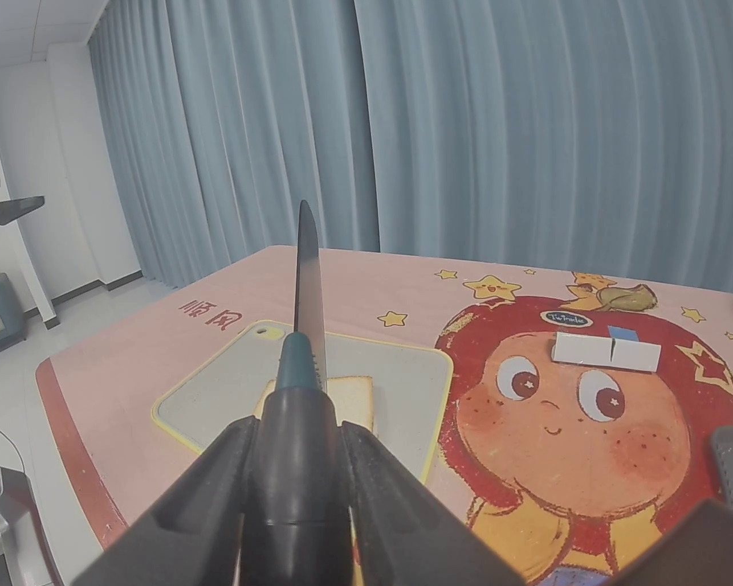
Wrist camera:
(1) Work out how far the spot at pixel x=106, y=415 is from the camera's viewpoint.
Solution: The camera is 22.3 cm from the spot at pixel x=106, y=415.
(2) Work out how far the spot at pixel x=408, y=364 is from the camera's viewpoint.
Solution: The camera is 29.9 cm from the spot at pixel x=408, y=364.
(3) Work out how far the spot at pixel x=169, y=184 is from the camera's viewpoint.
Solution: The camera is 174.4 cm from the spot at pixel x=169, y=184.
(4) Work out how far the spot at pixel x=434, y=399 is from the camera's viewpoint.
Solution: The camera is 25.5 cm from the spot at pixel x=434, y=399.
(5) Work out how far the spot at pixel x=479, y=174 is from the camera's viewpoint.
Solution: The camera is 90.7 cm from the spot at pixel x=479, y=174.
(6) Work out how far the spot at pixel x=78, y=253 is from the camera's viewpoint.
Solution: The camera is 228.8 cm from the spot at pixel x=78, y=253.
